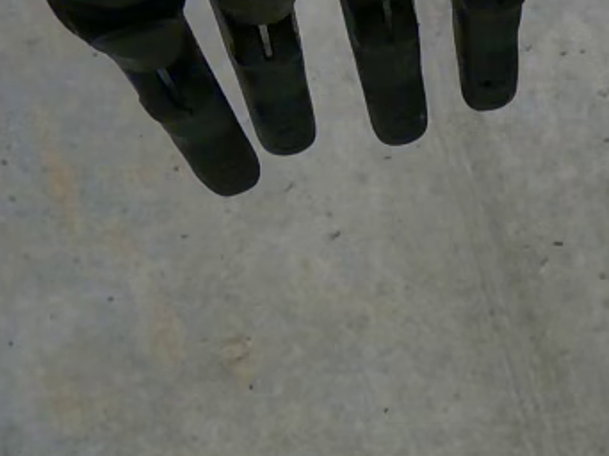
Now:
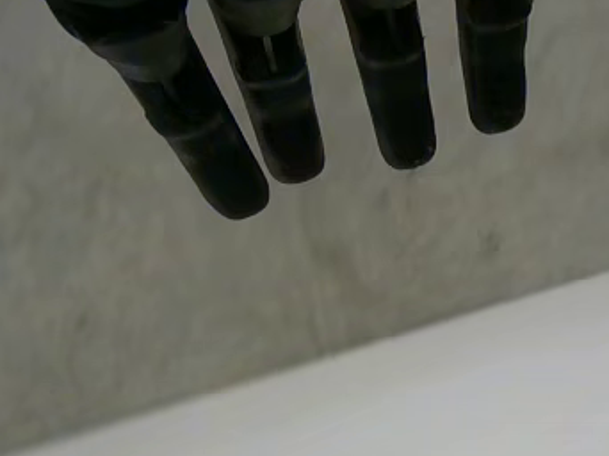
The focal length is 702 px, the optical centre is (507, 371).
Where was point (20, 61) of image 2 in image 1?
[339, 424]
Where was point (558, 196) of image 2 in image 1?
out of view
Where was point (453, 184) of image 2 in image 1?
out of view
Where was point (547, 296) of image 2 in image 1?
out of view
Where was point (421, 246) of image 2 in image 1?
out of view
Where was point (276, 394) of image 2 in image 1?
out of view
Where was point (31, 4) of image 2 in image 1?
[349, 376]
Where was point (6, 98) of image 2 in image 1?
out of view
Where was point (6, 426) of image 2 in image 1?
out of view
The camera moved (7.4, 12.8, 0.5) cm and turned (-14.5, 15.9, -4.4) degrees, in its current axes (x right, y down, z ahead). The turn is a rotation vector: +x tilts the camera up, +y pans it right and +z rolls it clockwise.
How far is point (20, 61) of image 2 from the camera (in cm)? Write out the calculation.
In image 1: (339, 424)
Lens distortion: too large to triangulate
Depth by eye ≈ 56.4 cm
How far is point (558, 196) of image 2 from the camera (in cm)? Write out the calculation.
In image 1: out of view, so can't triangulate
Depth by eye ≈ 83.7 cm
